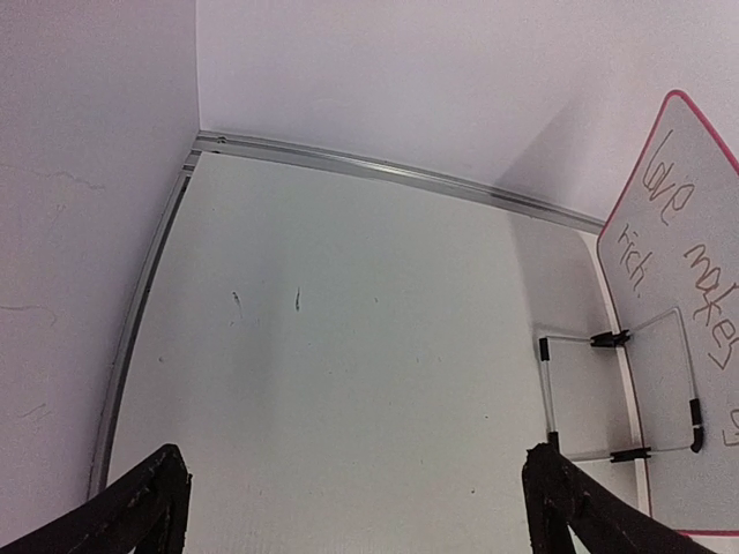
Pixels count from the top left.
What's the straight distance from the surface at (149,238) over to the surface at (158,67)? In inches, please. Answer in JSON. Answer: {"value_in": 7.3}
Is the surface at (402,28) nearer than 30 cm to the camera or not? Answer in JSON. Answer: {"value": false}
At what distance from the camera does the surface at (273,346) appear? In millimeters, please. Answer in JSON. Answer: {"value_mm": 367}
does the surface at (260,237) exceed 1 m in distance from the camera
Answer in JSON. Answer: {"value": false}
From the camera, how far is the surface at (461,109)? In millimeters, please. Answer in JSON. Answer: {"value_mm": 471}
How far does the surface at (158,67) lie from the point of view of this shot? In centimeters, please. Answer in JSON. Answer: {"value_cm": 32.4}
